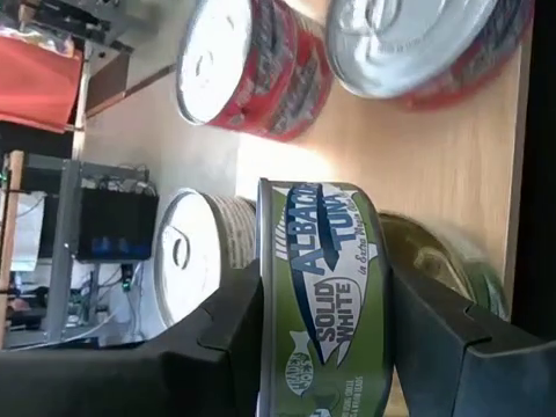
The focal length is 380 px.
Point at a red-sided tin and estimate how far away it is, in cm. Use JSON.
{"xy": [254, 67], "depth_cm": 19.1}
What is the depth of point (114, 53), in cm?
364.8
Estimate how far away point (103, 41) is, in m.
3.272
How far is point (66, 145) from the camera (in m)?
4.059
